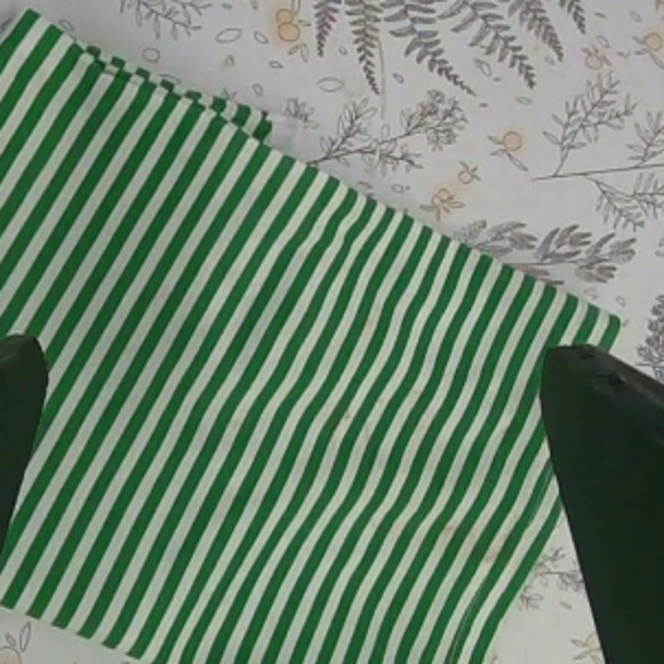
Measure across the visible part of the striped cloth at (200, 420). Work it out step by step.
True span ≈ 18.9 cm
Endpoints: (82, 634), (335, 178)
Apparent span = sqrt((335 - 82)^2 + (634 - 178)^2) = 521 px
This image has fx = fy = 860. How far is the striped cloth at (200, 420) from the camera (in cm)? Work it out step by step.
Distance = focal length * true span / apparent span = 860 * 18.9 / 521 = 31.2 cm
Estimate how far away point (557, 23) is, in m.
0.375
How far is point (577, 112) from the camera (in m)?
0.375
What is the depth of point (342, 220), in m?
0.330
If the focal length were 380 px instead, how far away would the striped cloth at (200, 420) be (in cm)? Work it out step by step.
Distance = focal length * true span / apparent span = 380 * 18.9 / 521 = 13.8 cm
